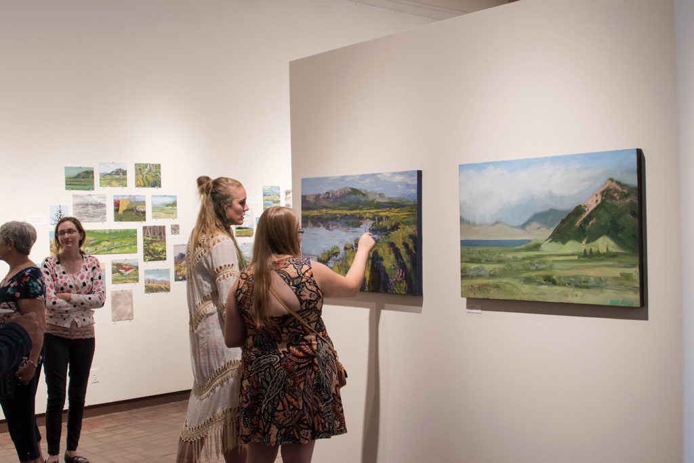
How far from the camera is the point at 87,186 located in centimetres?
618

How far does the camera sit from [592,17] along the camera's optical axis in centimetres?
304

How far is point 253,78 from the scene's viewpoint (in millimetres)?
7266

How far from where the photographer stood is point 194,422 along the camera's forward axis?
3.33 metres

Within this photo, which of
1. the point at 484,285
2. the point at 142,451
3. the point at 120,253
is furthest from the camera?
the point at 120,253

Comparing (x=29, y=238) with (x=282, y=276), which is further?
(x=29, y=238)

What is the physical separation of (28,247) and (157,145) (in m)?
3.15

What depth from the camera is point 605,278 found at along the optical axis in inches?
116

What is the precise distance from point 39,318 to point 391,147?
208 centimetres

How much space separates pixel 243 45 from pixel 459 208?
4.50 metres

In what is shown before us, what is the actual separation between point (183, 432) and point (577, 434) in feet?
6.30

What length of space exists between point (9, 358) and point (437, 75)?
2.48 m

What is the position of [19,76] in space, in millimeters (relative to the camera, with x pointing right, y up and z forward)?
(-2857, 1350, 5840)

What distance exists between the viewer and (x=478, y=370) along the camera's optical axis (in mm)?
3467

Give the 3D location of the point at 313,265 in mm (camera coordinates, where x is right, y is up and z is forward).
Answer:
(-148, -149, 2943)

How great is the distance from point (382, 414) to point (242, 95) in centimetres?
437

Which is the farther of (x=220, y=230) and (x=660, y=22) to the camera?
(x=220, y=230)

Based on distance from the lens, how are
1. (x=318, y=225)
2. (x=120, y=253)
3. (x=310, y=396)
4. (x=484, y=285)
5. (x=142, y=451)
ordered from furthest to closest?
(x=120, y=253)
(x=142, y=451)
(x=318, y=225)
(x=484, y=285)
(x=310, y=396)

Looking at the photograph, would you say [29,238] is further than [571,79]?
Yes

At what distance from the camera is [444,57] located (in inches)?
141

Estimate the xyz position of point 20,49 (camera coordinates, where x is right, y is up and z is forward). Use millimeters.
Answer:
(-2848, 1591, 5832)

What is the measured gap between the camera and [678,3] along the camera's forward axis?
2.62 meters

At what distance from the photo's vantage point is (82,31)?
20.3 ft
